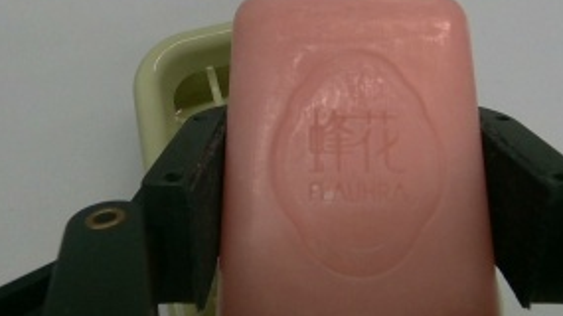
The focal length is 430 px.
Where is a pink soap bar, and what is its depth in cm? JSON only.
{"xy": [356, 265], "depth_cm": 6.9}
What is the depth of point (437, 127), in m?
0.075
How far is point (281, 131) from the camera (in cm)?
7.5
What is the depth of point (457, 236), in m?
0.072
